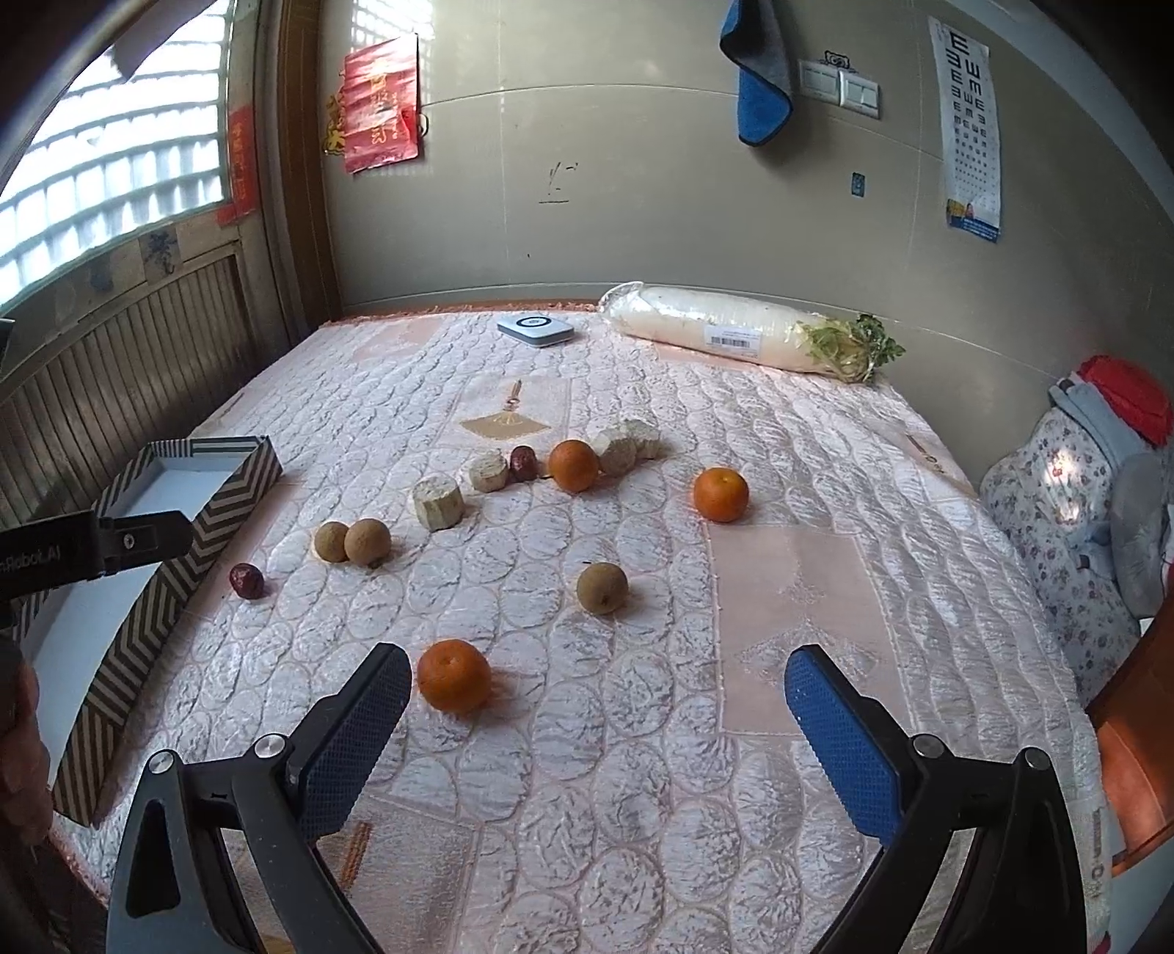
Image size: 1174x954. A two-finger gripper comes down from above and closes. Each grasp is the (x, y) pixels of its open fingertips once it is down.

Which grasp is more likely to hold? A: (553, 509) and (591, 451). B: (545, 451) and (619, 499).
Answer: B

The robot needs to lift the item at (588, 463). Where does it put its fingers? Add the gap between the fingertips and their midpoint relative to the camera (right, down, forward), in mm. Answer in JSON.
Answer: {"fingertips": [[520, 476], [627, 487]], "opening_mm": 68, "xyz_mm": [-10, -25, 283]}

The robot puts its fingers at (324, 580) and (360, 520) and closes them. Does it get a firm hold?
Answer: Yes

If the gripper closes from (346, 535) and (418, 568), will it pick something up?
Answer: No

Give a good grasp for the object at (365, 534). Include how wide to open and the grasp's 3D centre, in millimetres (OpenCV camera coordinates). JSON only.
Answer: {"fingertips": [[338, 592], [370, 513]], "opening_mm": 64, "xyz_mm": [-139, 17, 242]}

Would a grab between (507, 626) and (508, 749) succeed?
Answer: No

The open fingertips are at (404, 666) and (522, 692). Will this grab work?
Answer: Yes

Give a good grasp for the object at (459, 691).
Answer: [[406, 712], [511, 658]]

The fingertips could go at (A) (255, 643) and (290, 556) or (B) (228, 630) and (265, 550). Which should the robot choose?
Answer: B

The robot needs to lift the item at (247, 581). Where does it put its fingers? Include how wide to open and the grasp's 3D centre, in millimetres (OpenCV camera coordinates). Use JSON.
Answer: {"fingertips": [[236, 613], [260, 564]], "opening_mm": 39, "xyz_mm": [-210, 41, 219]}

